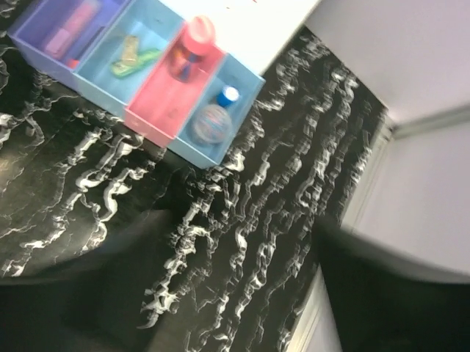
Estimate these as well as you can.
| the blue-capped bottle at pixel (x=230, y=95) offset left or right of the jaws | Left by 9 millimetres. |
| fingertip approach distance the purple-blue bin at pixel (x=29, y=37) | 296 millimetres. |
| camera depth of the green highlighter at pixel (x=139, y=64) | 453 millimetres. |
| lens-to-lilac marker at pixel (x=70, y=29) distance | 412 millimetres. |
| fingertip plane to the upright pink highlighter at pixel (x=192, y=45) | 301 millimetres. |
